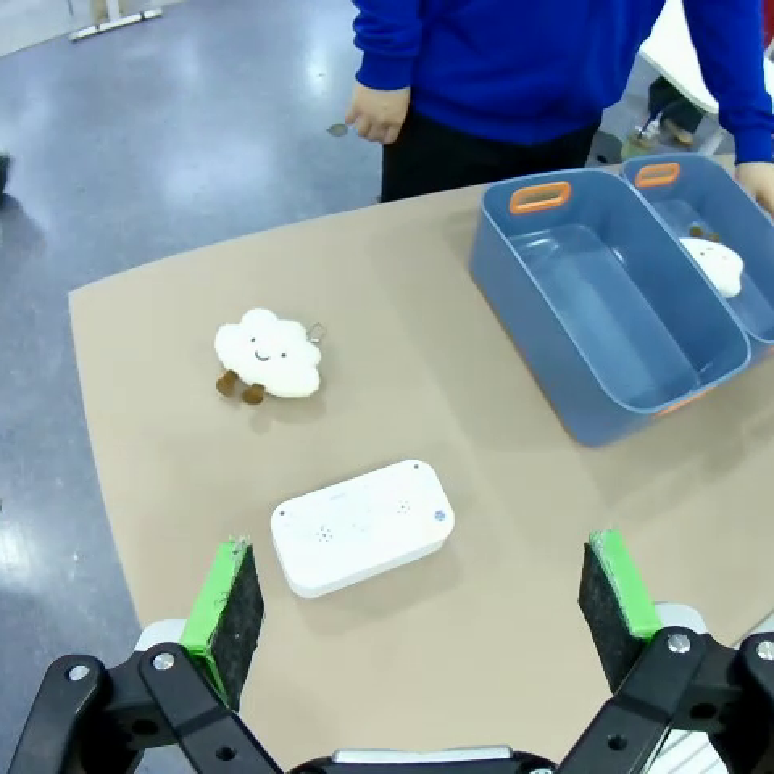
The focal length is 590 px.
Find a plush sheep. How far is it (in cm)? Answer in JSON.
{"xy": [266, 353], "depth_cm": 49.5}
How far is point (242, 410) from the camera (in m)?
0.511
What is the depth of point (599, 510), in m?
0.521
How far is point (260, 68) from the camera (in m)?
2.151
